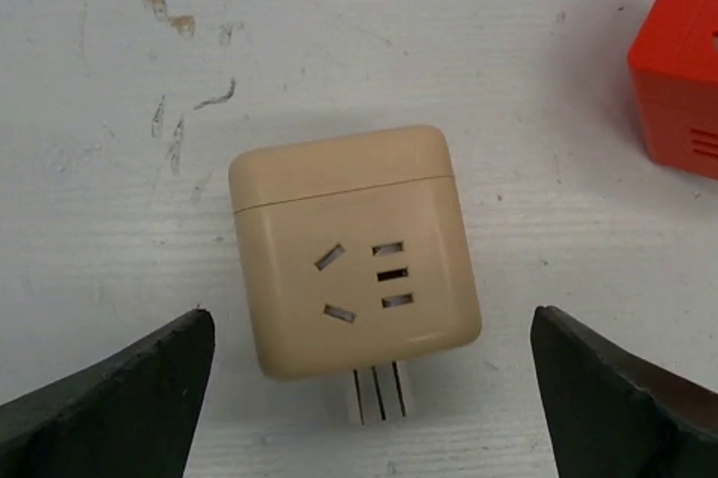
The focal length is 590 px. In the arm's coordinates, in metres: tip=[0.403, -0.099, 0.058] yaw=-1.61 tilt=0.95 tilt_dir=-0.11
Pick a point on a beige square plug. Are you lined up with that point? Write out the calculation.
Beige square plug: at (358, 271)
Spot straight below the gripper: (373, 316)
Offset right in the image ≈ -0.004 m
Offset up in the image ≈ 0.011 m
Image right, in the arm's axes = (cos(yaw), sin(yaw)) = (cos(-1.61), sin(-1.61)) = (-0.039, -0.999)
Image up, in the arm's axes = (-sin(yaw), cos(yaw)) = (0.999, -0.039)
Move = offset right × image right + offset up × image up = -0.004 × (-0.039, -0.999) + 0.011 × (0.999, -0.039) = (0.011, 0.004) m
New position = tip + move = (0.403, -0.099) + (0.011, 0.004) = (0.414, -0.095) m
Distance to move = √(0.011² + 0.004²) = 0.012 m
Lined up (within 0.02 m)? 0.012 < 0.02, so yes
